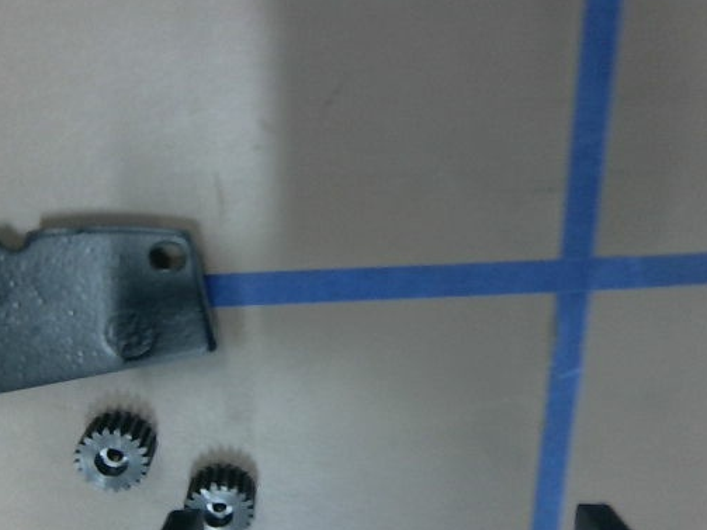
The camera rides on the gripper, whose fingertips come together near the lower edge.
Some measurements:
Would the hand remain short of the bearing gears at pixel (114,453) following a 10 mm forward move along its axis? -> Yes.
